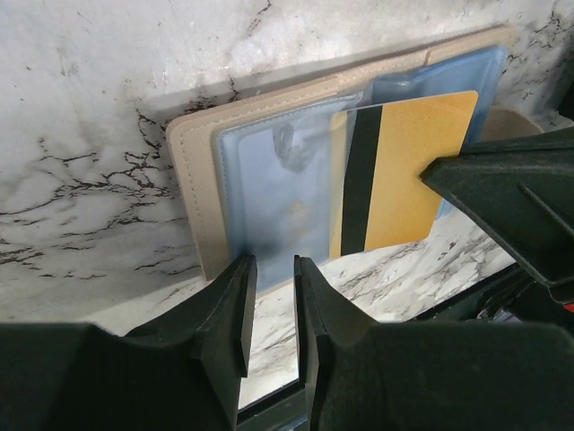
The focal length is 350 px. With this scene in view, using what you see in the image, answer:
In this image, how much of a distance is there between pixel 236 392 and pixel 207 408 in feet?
0.136

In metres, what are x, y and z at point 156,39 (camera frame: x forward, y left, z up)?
(0.088, 0.034, 0.046)

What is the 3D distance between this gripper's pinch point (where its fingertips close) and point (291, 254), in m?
0.015

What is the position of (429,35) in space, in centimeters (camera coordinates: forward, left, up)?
(13.6, -5.4, 7.2)

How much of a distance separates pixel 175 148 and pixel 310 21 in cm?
5.7

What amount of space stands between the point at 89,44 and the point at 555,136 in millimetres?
162

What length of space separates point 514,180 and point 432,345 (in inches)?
5.21

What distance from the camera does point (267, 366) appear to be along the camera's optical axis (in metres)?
0.234

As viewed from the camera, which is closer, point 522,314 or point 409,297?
point 409,297

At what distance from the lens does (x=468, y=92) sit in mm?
124

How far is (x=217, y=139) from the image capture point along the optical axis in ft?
0.352

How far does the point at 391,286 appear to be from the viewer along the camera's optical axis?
26.3 cm

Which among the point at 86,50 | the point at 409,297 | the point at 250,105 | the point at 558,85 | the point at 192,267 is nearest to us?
the point at 86,50

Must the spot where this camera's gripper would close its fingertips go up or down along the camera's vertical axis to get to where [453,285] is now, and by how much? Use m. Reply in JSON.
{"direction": "down", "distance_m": 0.045}

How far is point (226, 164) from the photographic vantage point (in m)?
0.114

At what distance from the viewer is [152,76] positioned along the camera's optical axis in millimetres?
93

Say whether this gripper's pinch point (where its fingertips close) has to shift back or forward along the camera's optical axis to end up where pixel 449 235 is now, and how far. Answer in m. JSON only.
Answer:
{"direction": "forward", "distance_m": 0.117}

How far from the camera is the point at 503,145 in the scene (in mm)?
139

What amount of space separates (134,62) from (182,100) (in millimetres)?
16

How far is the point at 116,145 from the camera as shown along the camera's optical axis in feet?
0.323

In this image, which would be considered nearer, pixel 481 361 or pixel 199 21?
pixel 481 361

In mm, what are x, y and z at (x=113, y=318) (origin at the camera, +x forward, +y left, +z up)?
(136, 69, -38)

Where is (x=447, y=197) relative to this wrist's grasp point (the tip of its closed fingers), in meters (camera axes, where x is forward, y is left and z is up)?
(0.002, -0.075, 0.028)

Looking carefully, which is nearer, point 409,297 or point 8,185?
point 8,185

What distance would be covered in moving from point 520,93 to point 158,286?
21.7 centimetres

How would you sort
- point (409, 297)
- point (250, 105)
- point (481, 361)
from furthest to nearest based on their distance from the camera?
point (409, 297) → point (250, 105) → point (481, 361)

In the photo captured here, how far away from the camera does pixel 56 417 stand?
0.031 m
